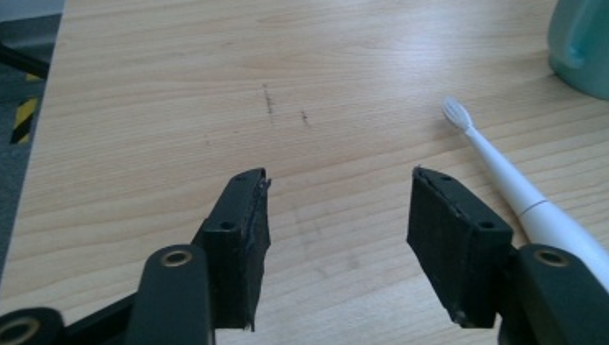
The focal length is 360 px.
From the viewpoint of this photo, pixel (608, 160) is 0.214 m away.
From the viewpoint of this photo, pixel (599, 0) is 0.207 m away.
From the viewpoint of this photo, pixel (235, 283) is 0.074 m away.
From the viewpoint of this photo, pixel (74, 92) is 0.241 m away.
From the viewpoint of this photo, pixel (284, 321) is 0.156 m away.
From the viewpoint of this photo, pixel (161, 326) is 0.052 m away.
